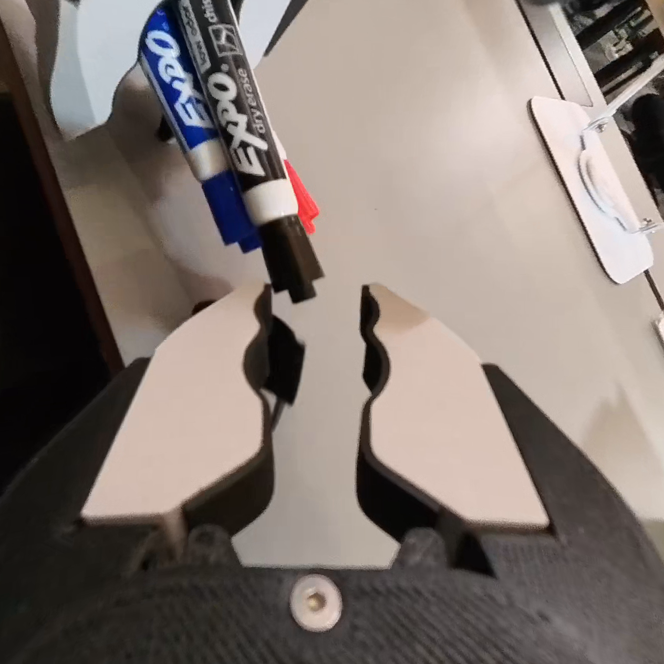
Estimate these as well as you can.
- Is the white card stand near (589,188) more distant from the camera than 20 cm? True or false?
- true
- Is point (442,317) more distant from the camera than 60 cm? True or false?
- false
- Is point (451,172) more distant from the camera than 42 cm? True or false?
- false
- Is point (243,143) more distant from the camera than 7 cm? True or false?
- true
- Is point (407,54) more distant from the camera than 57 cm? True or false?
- false
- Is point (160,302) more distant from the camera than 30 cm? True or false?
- false
